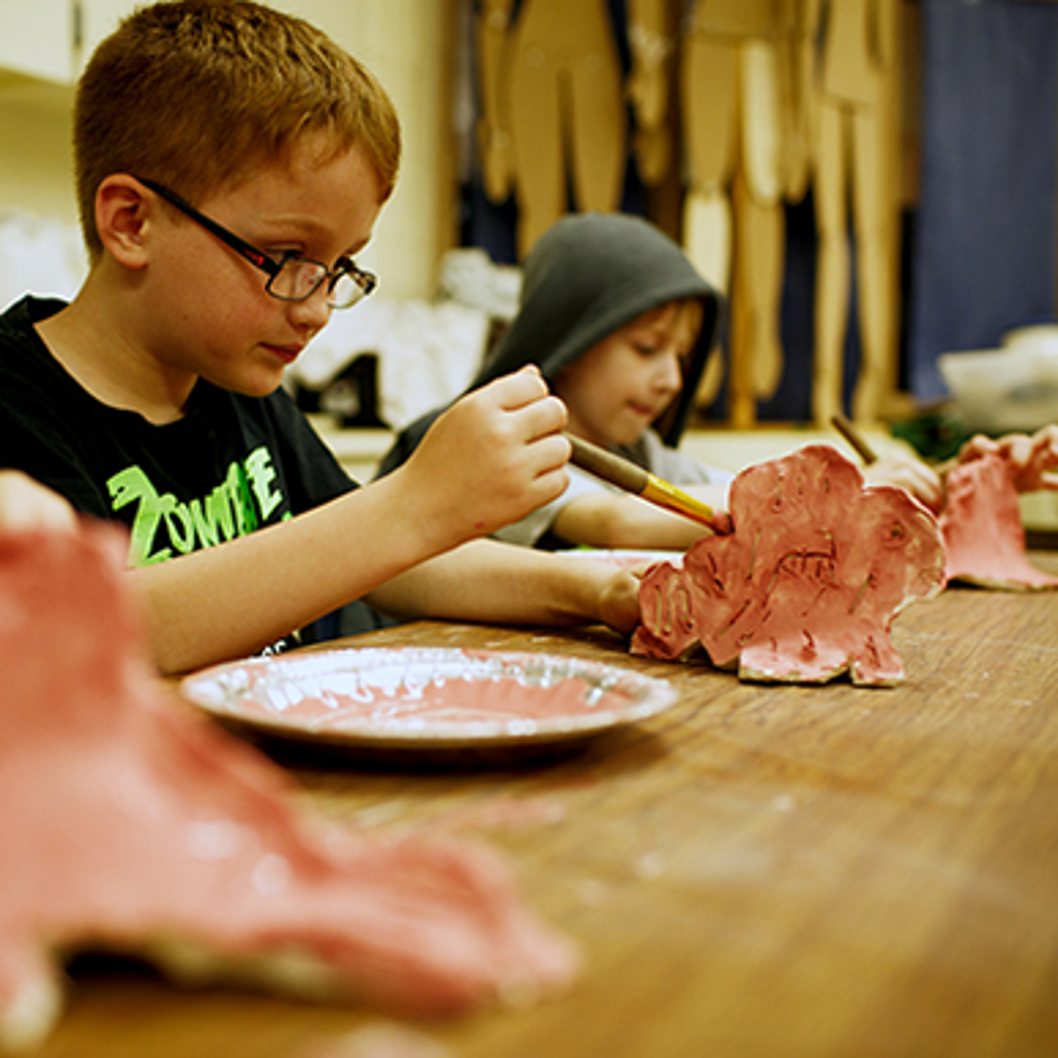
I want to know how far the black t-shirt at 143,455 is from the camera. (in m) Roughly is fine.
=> 0.89m.
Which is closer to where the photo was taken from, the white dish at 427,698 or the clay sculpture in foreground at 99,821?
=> Should be the clay sculpture in foreground.
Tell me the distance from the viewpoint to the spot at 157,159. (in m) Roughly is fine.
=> It's 0.85m away.
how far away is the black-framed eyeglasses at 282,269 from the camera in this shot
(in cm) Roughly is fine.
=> Approximately 85cm.
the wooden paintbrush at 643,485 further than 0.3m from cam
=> Yep
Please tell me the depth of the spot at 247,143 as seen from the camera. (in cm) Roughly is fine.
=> Depth: 84cm.
